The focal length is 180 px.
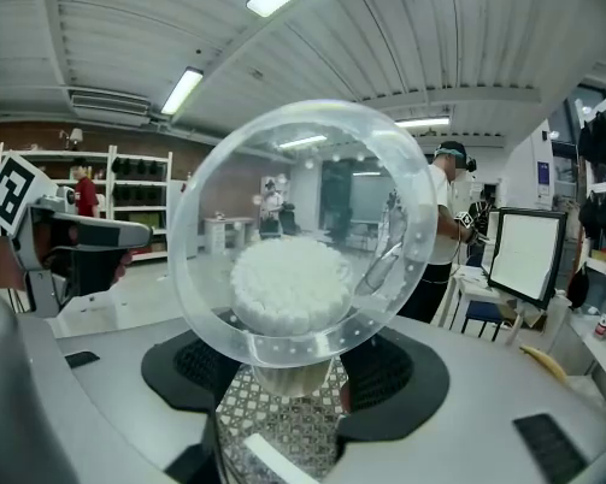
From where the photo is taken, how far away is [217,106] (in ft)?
8.043

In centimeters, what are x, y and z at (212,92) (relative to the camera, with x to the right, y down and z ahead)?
(-136.5, -225.6, 201.6)

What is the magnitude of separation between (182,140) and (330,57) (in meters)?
3.233

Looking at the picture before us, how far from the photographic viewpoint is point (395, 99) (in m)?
2.014

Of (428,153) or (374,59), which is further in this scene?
(428,153)

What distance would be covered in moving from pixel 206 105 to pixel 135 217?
231.4 cm

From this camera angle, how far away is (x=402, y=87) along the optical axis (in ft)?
5.868

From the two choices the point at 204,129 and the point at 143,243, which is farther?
the point at 204,129

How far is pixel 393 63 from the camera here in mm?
1377

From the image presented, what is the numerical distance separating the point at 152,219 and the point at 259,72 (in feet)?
9.698

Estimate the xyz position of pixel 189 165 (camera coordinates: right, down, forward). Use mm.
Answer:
(-2403, -1583, 3219)

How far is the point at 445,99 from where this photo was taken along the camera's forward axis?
64.43 inches

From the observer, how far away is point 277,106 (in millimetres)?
2613

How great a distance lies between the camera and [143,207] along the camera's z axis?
7.710 feet

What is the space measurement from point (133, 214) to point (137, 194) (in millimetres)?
399

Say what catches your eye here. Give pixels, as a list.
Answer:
- cotton swab container (301, 240)

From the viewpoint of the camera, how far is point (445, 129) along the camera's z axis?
269.5 centimetres

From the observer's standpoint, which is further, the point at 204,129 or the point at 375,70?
the point at 204,129
